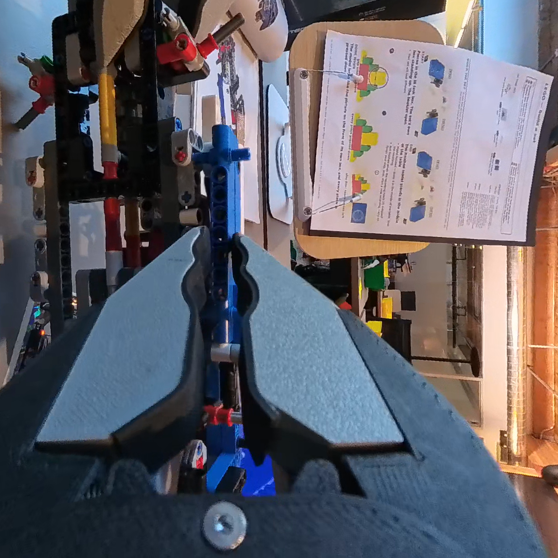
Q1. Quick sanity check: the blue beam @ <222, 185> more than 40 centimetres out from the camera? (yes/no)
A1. No.

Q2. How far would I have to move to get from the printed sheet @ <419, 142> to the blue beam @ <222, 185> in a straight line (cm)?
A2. 54.4 centimetres.

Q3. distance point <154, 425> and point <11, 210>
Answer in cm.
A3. 17.4 centimetres.

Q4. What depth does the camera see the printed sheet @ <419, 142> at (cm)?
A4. 60.4 centimetres.

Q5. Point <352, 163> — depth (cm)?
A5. 57.8 centimetres.

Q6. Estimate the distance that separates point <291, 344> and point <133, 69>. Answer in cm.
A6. 14.4 centimetres.

